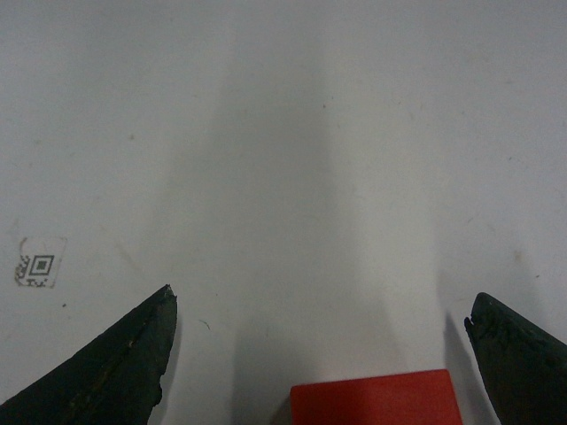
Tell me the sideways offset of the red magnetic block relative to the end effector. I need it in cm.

right 1.0 centimeters

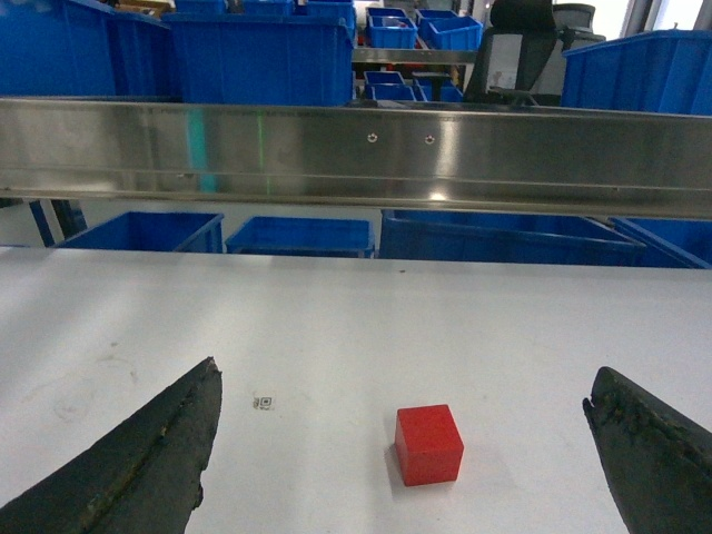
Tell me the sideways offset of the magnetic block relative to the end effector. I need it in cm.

right 2.9 centimeters

